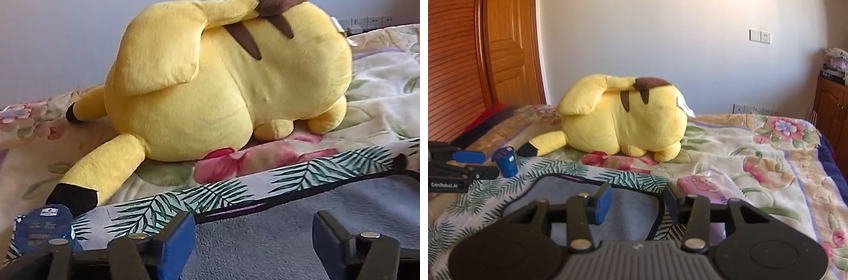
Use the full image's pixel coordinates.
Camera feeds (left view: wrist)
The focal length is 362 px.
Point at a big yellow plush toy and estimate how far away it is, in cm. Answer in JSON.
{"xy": [233, 76], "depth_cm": 50.6}
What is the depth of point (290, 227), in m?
0.363
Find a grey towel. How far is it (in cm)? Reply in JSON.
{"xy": [301, 236], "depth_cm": 35.1}
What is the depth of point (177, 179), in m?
0.479
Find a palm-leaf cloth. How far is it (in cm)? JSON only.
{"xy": [301, 173], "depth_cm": 44.8}
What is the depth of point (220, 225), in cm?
37.5
